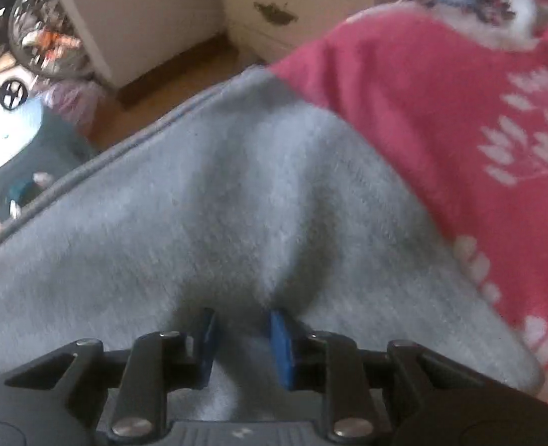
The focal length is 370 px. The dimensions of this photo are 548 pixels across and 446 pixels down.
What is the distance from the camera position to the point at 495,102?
0.543 ft

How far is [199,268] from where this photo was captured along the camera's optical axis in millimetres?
126

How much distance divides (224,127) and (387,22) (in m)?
0.151

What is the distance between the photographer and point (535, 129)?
0.153m

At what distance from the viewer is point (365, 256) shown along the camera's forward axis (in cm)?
12.9

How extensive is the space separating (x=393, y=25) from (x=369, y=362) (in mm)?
223

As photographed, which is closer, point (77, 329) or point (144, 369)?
point (144, 369)

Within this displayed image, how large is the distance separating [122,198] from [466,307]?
134mm

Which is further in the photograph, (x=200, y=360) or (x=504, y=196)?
(x=504, y=196)

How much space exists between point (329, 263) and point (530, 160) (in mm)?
111

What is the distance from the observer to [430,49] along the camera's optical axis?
198 mm

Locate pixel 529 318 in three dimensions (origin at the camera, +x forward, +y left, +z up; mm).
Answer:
(108, -93, -32)

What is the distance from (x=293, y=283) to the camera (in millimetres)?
124

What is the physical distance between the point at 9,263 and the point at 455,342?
171 mm

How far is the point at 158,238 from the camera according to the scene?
0.423ft

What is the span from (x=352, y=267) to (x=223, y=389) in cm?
6.0

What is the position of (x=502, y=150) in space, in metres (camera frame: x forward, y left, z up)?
(0.148, -0.106, 0.035)

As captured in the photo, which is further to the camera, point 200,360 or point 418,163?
point 418,163

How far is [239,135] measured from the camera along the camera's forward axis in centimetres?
16.2

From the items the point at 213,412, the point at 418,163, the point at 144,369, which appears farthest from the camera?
the point at 418,163

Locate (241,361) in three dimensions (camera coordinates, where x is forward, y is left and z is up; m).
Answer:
(0.114, 0.010, -0.044)

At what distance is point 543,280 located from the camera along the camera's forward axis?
0.370ft

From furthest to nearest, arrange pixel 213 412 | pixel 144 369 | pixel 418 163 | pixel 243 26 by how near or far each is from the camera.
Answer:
pixel 243 26 > pixel 418 163 > pixel 213 412 > pixel 144 369
